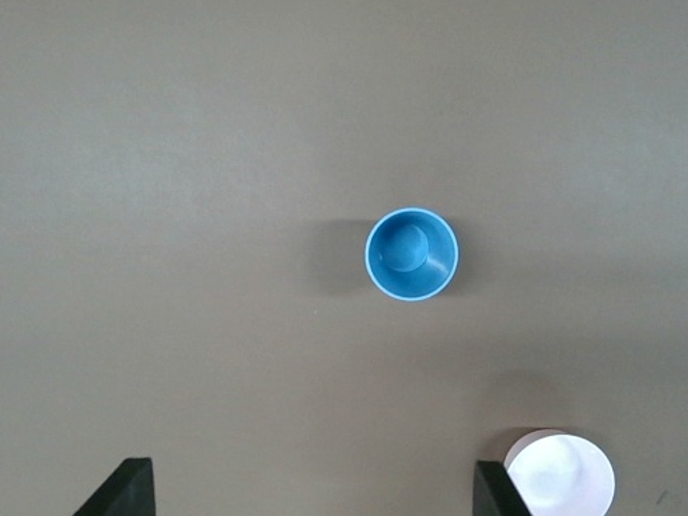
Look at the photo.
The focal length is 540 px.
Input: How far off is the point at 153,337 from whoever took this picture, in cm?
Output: 61.0 cm
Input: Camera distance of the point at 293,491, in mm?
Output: 622 mm
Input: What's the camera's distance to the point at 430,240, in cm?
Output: 57.7 cm
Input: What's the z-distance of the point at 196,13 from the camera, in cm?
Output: 57.9 cm
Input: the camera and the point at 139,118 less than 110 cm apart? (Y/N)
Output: Y
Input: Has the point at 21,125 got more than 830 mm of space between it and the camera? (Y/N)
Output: N
